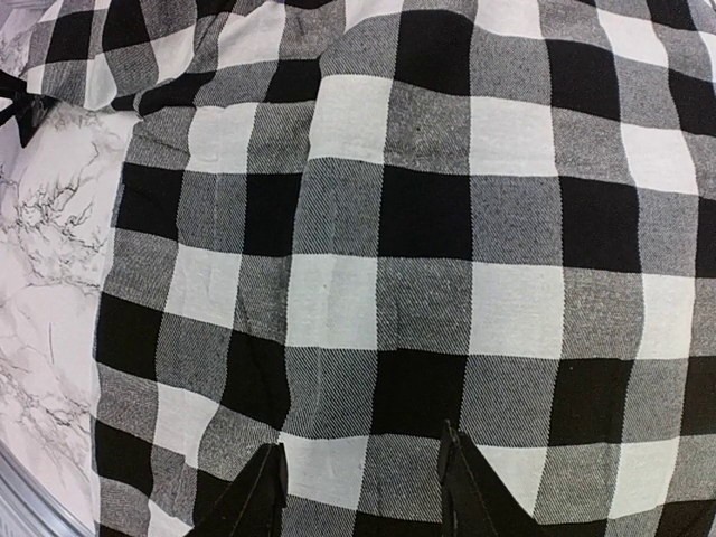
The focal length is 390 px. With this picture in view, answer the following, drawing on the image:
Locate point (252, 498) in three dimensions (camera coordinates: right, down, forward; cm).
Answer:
(-1.9, 4.7, 6.6)

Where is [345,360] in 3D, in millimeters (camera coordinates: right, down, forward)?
(-1, 38, 152)

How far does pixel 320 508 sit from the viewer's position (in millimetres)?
149

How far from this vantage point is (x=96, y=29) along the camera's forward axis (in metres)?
0.19

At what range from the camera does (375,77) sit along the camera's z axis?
0.15 meters

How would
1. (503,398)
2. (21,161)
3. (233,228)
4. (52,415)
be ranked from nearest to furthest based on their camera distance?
(503,398)
(233,228)
(52,415)
(21,161)

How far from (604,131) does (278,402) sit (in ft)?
0.66

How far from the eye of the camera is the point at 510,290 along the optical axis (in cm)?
14.8

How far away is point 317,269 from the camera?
155 millimetres

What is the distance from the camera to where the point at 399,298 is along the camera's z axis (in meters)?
0.15

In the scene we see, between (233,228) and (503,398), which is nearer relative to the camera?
(503,398)

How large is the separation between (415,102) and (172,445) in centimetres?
21.0

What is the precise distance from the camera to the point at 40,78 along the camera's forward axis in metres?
0.19

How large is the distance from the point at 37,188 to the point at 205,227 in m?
0.18

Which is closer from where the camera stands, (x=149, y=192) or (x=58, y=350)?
(x=149, y=192)

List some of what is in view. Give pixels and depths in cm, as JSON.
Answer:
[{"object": "checks", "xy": [424, 213], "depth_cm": 15.7}]

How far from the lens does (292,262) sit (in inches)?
6.19

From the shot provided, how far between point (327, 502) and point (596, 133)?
21.3cm
